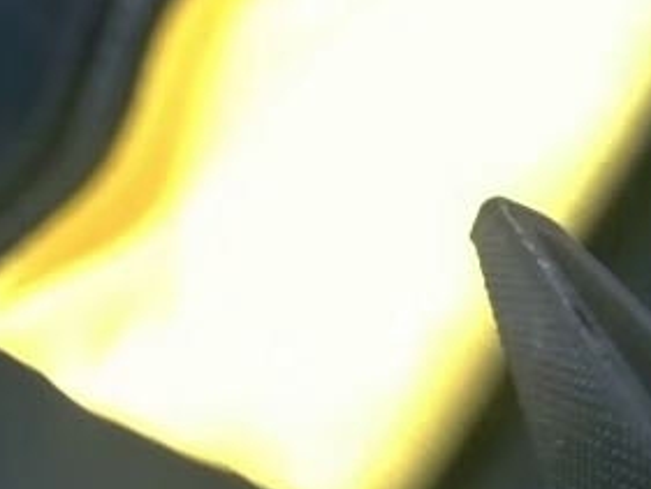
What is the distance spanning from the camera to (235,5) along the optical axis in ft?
0.729

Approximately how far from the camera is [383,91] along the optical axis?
205mm

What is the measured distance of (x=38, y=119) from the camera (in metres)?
0.269

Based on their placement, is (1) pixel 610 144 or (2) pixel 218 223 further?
(2) pixel 218 223

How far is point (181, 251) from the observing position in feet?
0.705

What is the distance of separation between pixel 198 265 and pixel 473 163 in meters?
0.078

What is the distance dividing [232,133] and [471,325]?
0.084m

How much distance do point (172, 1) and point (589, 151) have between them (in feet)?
0.398

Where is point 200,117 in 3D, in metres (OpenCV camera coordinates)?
(-0.037, -0.038, 0.221)

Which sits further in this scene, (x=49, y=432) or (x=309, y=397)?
(x=49, y=432)

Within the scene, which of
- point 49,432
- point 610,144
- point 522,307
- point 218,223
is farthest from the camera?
point 49,432

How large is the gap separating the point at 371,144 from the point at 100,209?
8.2 cm

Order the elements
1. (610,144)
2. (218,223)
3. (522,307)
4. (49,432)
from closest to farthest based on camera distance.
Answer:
(522,307) < (610,144) < (218,223) < (49,432)

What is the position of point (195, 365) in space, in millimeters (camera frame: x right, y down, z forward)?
(-36, 33, 205)

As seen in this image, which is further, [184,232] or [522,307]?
[184,232]

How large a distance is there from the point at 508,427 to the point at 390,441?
3.1 cm

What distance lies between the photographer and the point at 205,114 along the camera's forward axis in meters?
0.221

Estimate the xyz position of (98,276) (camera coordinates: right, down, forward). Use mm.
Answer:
(-67, 10, 215)

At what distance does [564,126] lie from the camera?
18.8cm

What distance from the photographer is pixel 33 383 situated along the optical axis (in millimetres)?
250

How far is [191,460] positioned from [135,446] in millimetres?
21

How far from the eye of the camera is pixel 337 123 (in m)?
0.207

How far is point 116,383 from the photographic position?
20.7 centimetres
